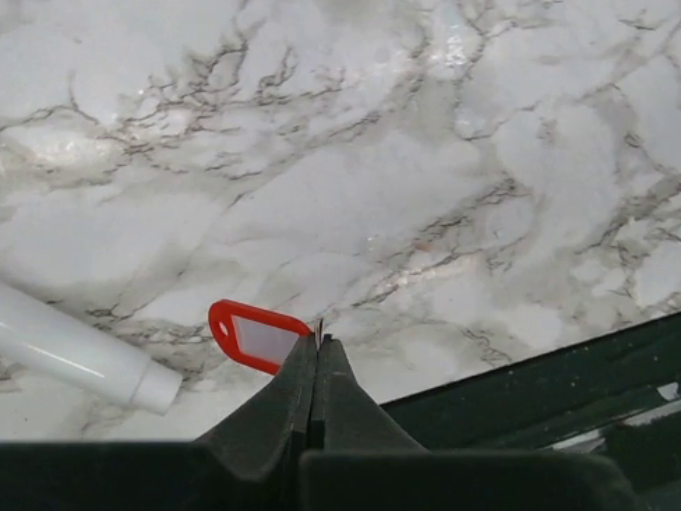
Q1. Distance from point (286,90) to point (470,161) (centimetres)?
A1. Somewhere around 11.7 cm.

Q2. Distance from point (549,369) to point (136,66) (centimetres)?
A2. Somewhere around 31.3 cm.

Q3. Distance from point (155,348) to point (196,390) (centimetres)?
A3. Somewhere around 3.4 cm.

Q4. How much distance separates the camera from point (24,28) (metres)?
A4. Maybe 0.281 m.

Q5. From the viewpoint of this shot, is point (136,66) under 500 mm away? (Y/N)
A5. Y

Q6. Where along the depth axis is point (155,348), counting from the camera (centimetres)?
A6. 31.2 cm.

